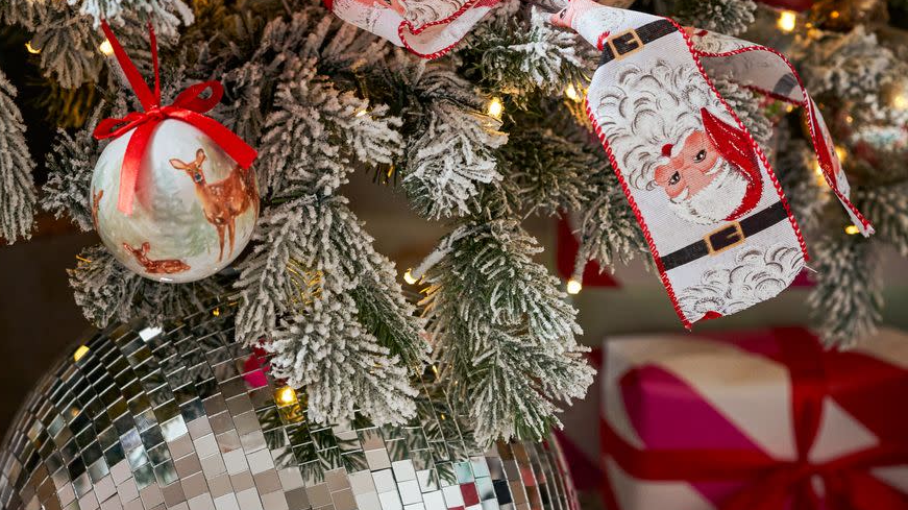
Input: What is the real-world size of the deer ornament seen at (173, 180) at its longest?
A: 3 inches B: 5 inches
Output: B
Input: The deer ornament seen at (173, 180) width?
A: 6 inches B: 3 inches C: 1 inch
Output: B
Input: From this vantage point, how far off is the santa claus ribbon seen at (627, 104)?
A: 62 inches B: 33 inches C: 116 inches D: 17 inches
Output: B
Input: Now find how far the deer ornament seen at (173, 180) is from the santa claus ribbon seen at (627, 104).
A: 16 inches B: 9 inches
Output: B
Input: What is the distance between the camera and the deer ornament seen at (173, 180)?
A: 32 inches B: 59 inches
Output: A
